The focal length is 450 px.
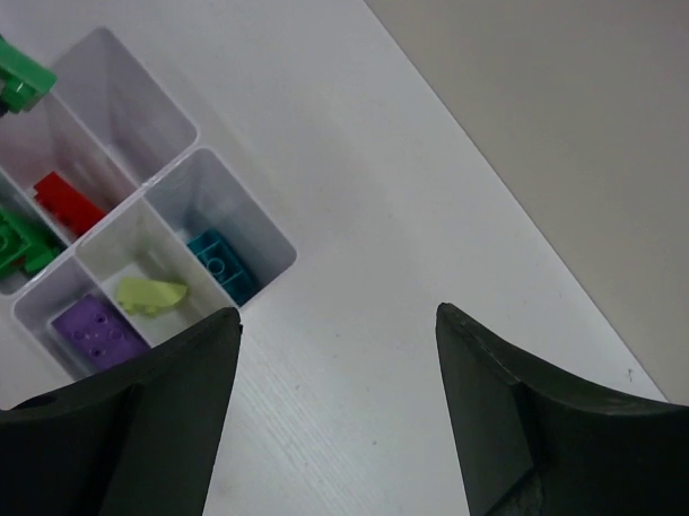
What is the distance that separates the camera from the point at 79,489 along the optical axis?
6.4 cm

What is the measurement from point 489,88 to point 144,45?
1.160ft

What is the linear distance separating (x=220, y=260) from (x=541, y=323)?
36.1 centimetres

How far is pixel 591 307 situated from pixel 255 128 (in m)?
0.441

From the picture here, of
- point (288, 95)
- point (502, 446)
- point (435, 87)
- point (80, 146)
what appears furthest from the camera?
point (435, 87)

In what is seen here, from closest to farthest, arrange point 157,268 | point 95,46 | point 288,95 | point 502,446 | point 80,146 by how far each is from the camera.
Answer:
point 502,446
point 95,46
point 80,146
point 157,268
point 288,95

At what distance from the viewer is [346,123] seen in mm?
482

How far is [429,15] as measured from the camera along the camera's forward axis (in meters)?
0.484

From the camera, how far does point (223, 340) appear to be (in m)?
0.131

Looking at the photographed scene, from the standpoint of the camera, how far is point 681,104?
13.92 inches

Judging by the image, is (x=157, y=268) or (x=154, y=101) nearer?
(x=154, y=101)

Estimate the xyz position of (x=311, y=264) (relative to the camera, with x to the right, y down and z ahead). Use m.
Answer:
(-0.031, 0.006, 0.424)

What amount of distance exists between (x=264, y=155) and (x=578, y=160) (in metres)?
0.318

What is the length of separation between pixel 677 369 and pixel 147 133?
60.0 centimetres

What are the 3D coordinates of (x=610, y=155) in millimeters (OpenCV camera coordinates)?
(256, -99, 421)

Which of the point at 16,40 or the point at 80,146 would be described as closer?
the point at 80,146

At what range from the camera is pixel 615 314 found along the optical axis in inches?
20.58

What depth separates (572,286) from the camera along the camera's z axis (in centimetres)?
53.2

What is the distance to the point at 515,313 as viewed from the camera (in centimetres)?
49.2

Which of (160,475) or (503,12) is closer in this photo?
(160,475)

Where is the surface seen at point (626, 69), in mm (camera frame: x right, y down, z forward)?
(239, -160, 370)

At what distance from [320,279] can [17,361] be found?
243mm

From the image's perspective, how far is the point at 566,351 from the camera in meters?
0.502
